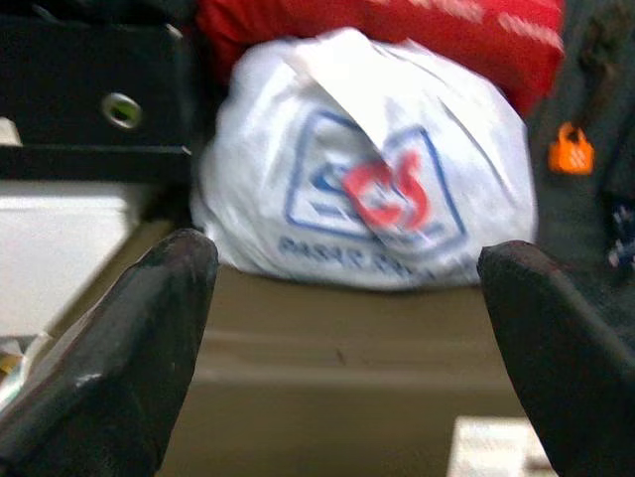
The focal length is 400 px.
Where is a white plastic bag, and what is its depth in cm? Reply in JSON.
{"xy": [364, 163], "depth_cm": 31.7}
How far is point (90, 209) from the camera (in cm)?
37.4
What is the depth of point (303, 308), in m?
0.334
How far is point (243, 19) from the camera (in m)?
0.408
